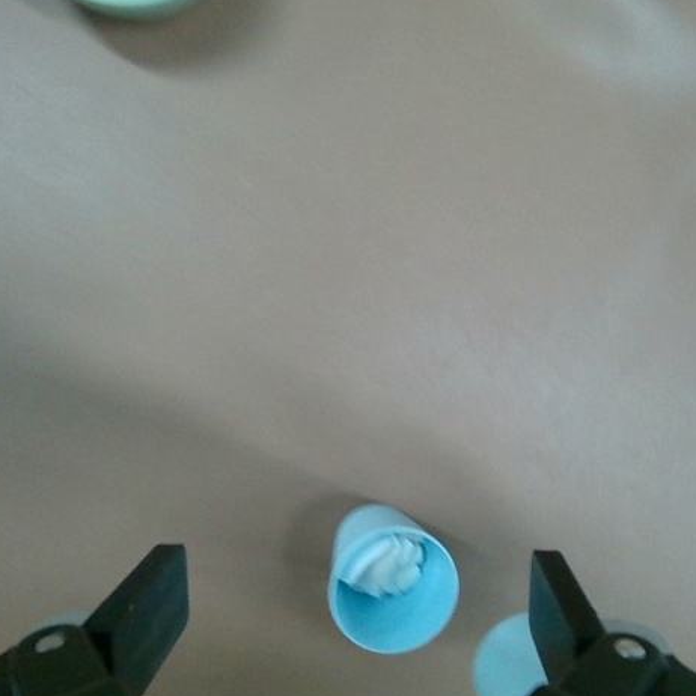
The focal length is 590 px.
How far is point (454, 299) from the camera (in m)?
0.418
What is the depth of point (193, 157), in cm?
38.2
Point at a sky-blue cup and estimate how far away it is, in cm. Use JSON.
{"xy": [389, 624], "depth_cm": 37.7}
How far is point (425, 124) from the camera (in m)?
0.408
